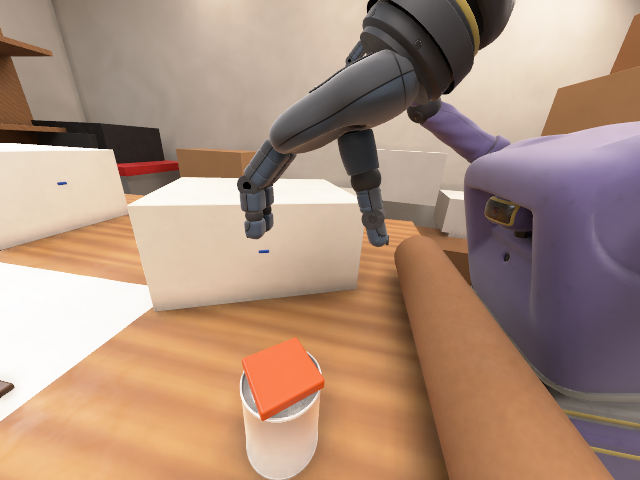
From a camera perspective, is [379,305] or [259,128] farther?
[259,128]

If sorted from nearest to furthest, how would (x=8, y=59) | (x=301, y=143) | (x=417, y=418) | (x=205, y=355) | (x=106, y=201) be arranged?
1. (x=301, y=143)
2. (x=417, y=418)
3. (x=205, y=355)
4. (x=106, y=201)
5. (x=8, y=59)

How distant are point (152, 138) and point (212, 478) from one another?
2.412 meters

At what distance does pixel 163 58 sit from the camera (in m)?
2.038

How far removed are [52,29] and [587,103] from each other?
3.800 m

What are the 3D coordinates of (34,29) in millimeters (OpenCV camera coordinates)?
(-2360, -1740, 1951)

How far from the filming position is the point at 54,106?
6.985 feet

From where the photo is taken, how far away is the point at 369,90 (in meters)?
0.117

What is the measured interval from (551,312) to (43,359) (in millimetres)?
748

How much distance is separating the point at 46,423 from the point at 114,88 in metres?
3.030

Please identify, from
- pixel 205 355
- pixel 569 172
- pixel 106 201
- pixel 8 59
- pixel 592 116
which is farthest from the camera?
pixel 8 59

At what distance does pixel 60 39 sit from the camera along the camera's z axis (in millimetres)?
2118

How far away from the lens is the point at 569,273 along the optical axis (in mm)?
356

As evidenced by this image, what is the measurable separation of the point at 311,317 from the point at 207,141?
236.7cm

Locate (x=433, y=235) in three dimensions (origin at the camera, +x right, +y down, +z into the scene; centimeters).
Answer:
(81.0, -3.2, 168.4)

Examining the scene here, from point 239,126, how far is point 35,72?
1.716m

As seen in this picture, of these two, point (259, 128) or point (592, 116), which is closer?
point (592, 116)

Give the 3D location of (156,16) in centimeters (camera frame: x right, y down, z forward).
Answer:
(-133.9, -183.0, 193.3)

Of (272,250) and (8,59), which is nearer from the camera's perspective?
(272,250)

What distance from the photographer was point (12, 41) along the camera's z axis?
1.341 m

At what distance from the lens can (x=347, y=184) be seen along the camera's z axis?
2146 millimetres

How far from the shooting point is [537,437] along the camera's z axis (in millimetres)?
155

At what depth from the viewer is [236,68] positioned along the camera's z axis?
1.966 metres
